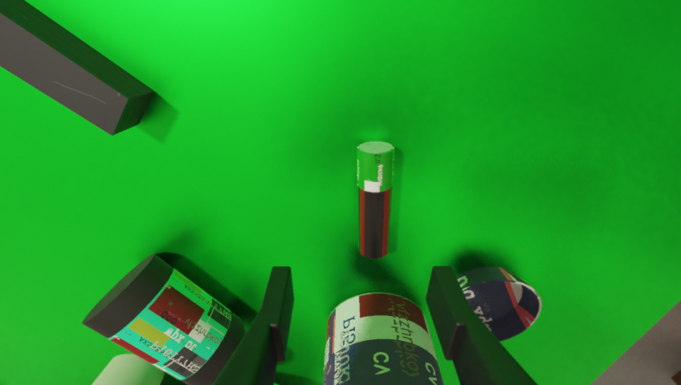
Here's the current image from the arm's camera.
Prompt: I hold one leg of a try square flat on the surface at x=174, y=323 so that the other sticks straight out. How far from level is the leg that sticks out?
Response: Approximately 34 degrees

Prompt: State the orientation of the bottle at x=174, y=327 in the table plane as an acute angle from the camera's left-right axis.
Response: Approximately 53 degrees

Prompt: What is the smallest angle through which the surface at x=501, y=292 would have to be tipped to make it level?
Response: Approximately 0 degrees

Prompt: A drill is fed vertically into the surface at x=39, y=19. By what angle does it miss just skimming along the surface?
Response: Approximately 0 degrees

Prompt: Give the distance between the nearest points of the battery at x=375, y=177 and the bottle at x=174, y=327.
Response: Approximately 0.10 m

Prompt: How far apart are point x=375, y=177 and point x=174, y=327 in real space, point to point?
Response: Approximately 0.14 m

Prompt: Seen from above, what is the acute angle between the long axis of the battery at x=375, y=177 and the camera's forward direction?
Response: Approximately 4 degrees

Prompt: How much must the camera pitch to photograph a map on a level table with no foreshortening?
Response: Approximately 29 degrees

